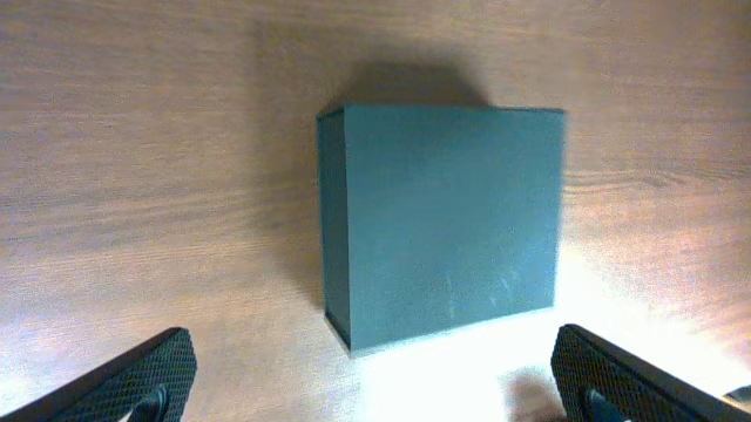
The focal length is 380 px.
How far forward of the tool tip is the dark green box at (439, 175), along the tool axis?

0.203m

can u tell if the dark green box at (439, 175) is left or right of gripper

right

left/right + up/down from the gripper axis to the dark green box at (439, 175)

right: 0.048m, then down: 0.031m

